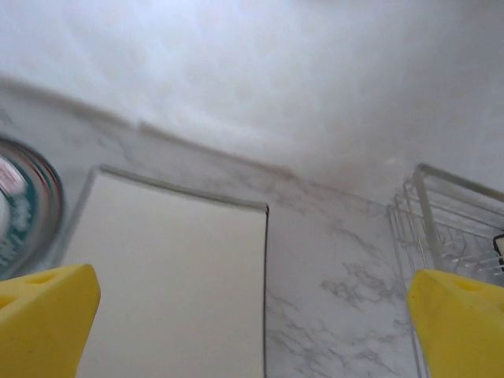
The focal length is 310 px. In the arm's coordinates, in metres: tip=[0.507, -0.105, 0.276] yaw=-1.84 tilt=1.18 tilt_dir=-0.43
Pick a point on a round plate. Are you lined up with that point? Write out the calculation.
Round plate: at (20, 205)
Spot straight below the gripper: (153, 368)
Error right in the picture: about -0.156 m
Error up in the picture: about 0.127 m
Picture right, in the arm's axes = (cos(yaw), sin(yaw)) = (cos(-1.84), sin(-1.84)) = (-0.266, -0.964)
Picture up, in the arm's axes = (-sin(yaw), cos(yaw)) = (0.964, -0.266)
Move = error right * picture right + error up * picture up = -0.156 * (-0.266, -0.964) + 0.127 * (0.964, -0.266) = (0.164, 0.117) m
New position = tip + move = (0.507, -0.105) + (0.164, 0.117) = (0.671, 0.012) m
Length of the move = sqrt(0.164^2 + 0.117^2) = 0.201 m
Lined up (within 0.02 m)? 0.201 >= 0.02, so no
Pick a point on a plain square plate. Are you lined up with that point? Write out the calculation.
Plain square plate: at (174, 276)
Spot straight below the gripper: (153, 368)
Error right in the picture: about 0.005 m
Error up in the picture: about 0.092 m
Picture right, in the arm's axes = (cos(yaw), sin(yaw)) = (cos(-1.84), sin(-1.84)) = (-0.266, -0.964)
Picture up, in the arm's axes = (-sin(yaw), cos(yaw)) = (0.964, -0.266)
Move = error right * picture right + error up * picture up = 0.005 * (-0.266, -0.964) + 0.092 * (0.964, -0.266) = (0.087, -0.029) m
New position = tip + move = (0.507, -0.105) + (0.087, -0.029) = (0.594, -0.134) m
Length of the move = sqrt(0.087^2 + (-0.029)^2) = 0.092 m
Lined up (within 0.02 m)? 0.092 >= 0.02, so no
